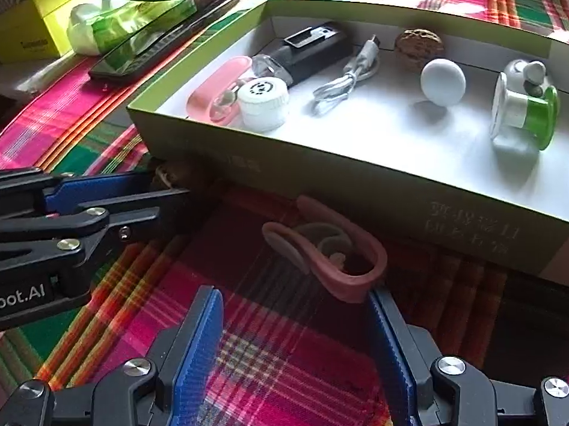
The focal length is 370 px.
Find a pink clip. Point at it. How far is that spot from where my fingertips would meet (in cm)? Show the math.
Where the fingertips would meet: at (292, 304), depth ≈ 12.9 cm
Pink clip: at (337, 234), depth ≈ 13.4 cm
Ahead = object depth - fingertip depth = 13.4 - 12.9 = 0.5 cm
Right of the fingertips ≈ 1.7 cm
Down from the fingertips ≈ -2.5 cm
Total distance = sqrt(ahead^2 + right^2 + down^2) = sqrt(0.5^2 + 1.7^2 + (-2.5)^2) = 3.1 cm
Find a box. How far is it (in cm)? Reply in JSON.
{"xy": [404, 142], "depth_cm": 17.5}
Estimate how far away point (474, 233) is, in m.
0.119
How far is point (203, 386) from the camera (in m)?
0.089
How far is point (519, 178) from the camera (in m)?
0.148
